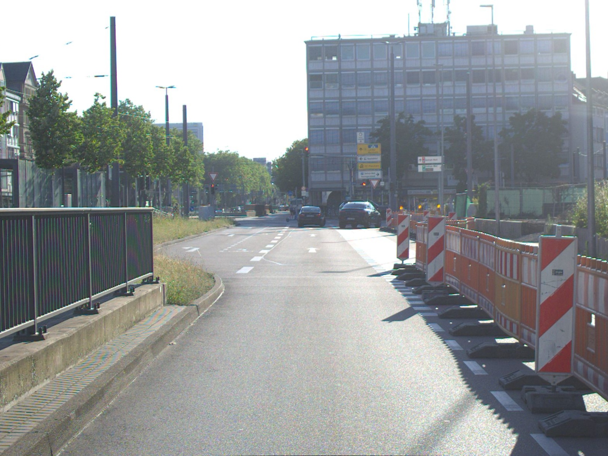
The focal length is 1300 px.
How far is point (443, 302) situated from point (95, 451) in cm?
1255

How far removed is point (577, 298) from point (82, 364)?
406 cm

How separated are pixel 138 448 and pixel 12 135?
25.5m

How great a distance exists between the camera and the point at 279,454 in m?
7.99

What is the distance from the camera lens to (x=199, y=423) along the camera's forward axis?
30.1ft

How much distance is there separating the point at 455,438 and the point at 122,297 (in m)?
6.84

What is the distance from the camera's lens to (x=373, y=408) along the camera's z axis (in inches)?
389

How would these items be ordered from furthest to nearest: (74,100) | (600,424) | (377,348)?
(74,100) → (377,348) → (600,424)

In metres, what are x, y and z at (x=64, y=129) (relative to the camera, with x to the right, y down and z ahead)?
(-7.68, -3.14, 41.91)

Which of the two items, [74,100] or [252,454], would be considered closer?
[252,454]

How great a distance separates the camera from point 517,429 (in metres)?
9.43

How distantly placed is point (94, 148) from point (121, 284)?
126ft

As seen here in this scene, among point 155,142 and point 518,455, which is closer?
point 518,455

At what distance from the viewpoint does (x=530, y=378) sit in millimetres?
10799

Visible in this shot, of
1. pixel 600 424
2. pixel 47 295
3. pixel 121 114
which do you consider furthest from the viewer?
pixel 121 114

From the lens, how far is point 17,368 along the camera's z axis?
8.61 meters

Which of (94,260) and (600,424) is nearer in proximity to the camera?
(600,424)

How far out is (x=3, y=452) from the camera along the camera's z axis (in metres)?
7.29

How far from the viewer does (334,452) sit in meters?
8.10

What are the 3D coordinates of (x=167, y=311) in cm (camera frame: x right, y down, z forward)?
(-171, 104, 1638)

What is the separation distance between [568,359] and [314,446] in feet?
7.90

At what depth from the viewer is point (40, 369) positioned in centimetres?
926

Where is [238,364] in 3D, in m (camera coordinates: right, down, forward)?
(-0.63, 1.29, 12.43)
